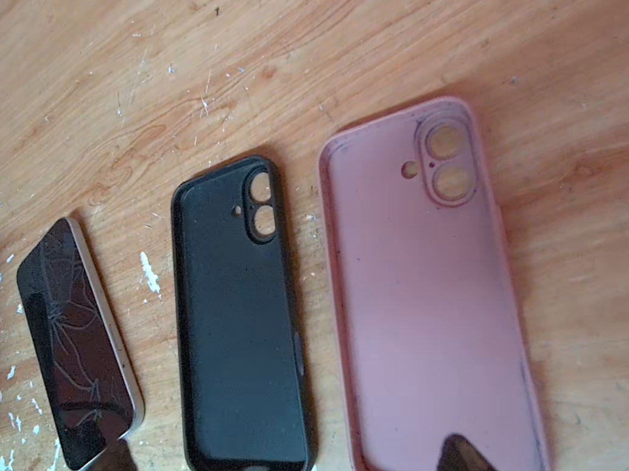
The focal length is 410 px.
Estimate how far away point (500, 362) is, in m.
0.16
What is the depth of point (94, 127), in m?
0.30
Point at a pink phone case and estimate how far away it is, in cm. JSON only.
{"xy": [437, 378], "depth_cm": 16.9}
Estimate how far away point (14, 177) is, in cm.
34.7
